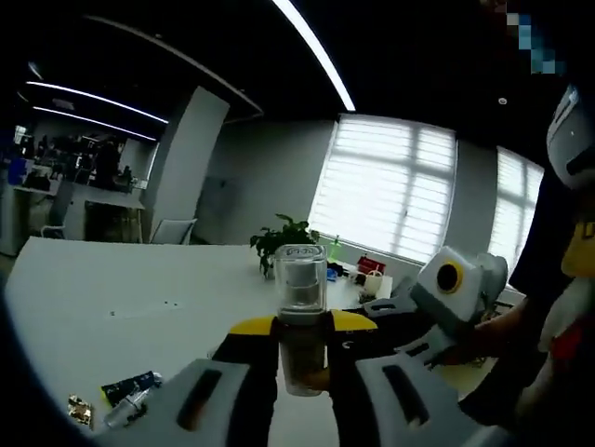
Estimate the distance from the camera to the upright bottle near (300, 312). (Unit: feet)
The distance between the lens and the upright bottle near (300, 312) is 0.3 feet.

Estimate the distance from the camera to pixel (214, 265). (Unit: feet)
The distance between the lens and pixel (214, 265) is 3.1 feet.

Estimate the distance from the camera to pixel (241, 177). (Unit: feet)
The distance between the lens and pixel (241, 177) is 10.5 feet.

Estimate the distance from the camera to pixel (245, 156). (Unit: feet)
The distance between the lens and pixel (245, 156) is 10.6 feet.

